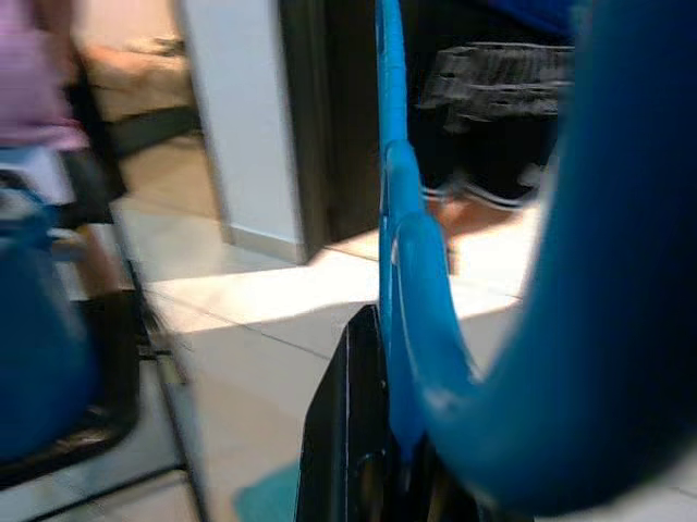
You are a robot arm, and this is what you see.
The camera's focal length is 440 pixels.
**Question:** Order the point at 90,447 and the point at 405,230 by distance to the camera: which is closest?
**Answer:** the point at 405,230

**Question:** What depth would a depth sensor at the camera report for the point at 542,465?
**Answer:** roughly 5.4 cm

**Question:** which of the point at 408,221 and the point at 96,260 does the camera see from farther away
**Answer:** the point at 96,260

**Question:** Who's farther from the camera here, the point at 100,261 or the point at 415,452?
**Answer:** the point at 100,261

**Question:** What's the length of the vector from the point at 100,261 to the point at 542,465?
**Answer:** roughly 98.5 cm

